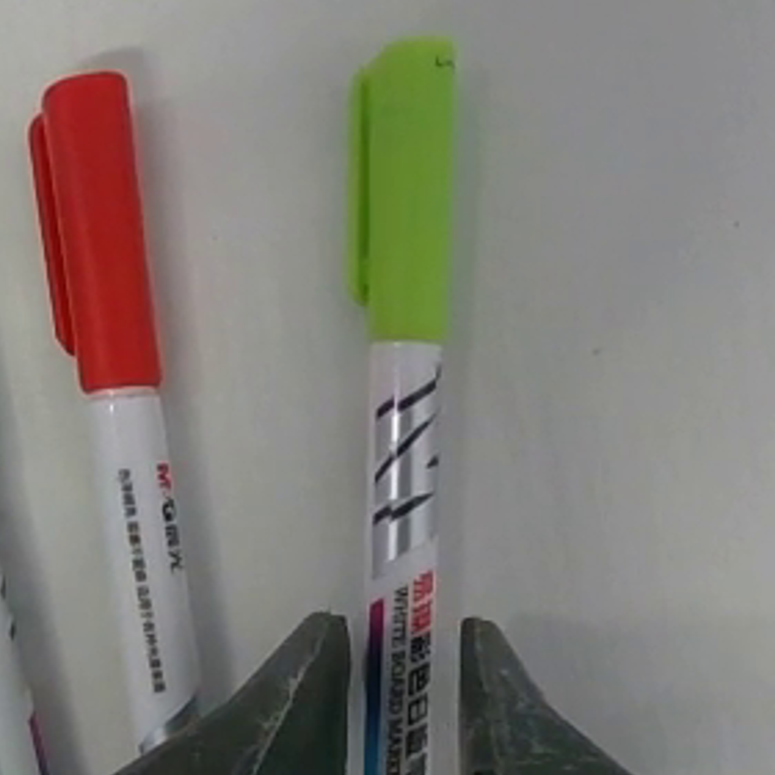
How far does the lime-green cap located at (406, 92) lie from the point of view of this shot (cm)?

Approx. 14.8 cm.

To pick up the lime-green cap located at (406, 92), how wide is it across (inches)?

Approx. 0.6 in.

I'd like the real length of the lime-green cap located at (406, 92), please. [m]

Approx. 0.041 m.

